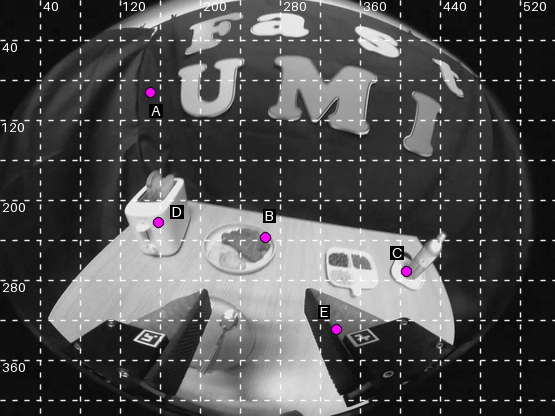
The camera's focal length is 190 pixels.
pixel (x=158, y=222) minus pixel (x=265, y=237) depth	-7.5 in
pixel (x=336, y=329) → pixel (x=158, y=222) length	17.2 in
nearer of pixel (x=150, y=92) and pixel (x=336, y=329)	pixel (x=336, y=329)
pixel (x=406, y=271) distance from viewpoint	17.6 in
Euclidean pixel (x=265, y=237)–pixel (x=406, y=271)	18.3 in
